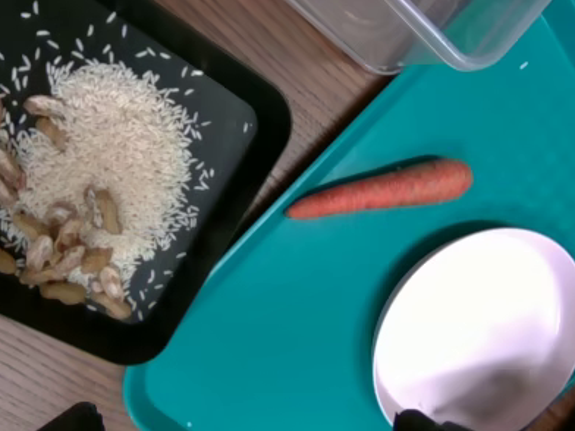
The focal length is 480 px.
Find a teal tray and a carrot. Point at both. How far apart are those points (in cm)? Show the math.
Teal tray: pixel (253, 398), depth: about 35.5 cm
Carrot: pixel (429, 183), depth: about 30.9 cm
Difference in the image plane: about 19.0 cm
Depth difference = 35.5 - 30.9 = 4.6 cm
Total distance = sqrt(difference in the image plane^2 + depth difference^2) = sqrt(19.0^2 + 4.6^2) = 19.5 cm
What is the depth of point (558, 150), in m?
0.351
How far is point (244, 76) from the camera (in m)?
0.278
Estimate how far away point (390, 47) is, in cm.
29.5
